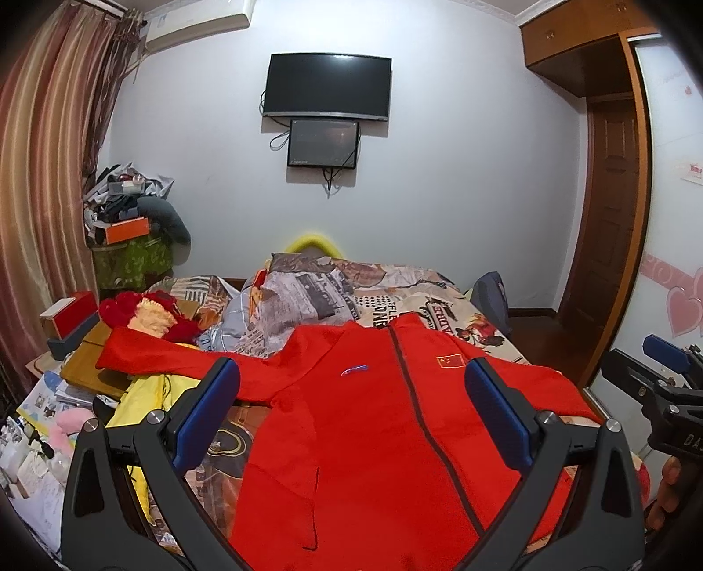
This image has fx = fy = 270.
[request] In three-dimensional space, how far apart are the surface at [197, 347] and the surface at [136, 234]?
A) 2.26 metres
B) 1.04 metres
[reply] B
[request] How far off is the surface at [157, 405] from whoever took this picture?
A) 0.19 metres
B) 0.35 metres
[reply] B
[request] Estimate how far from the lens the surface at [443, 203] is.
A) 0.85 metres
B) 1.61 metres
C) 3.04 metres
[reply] B
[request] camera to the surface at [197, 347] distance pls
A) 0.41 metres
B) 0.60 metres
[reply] B
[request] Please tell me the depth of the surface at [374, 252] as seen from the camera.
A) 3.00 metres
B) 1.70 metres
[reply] B
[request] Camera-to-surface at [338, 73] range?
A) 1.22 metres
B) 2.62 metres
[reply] A
